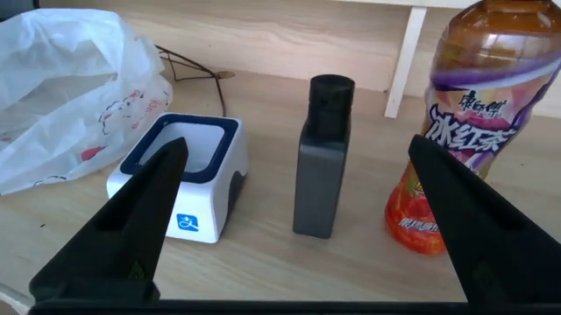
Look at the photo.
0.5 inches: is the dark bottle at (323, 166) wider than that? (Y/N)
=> Y
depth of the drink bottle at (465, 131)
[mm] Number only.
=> 170
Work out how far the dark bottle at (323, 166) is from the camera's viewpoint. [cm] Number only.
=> 20
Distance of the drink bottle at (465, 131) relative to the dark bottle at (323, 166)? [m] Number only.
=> 0.09
